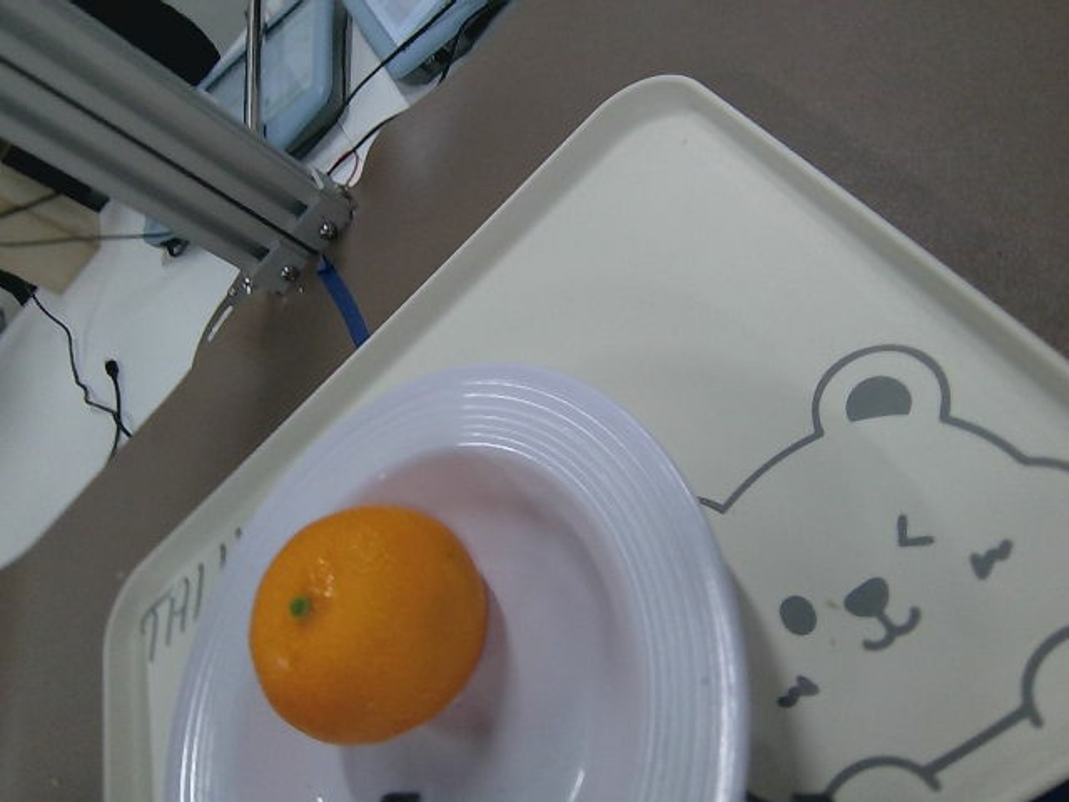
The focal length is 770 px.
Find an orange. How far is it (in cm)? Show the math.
Position in the image: (373, 675)
Opposite edges: (257, 677), (475, 568)
Apparent span = sqrt((475 - 257)^2 + (677 - 568)^2) = 244 px
Physical span ≈ 7.1 cm
Depth = focal length * physical span / apparent span = 770 * 7.1 / 244 = 22.4 cm
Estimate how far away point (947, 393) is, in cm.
20.5
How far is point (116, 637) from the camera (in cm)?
39.3
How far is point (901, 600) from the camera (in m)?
0.192
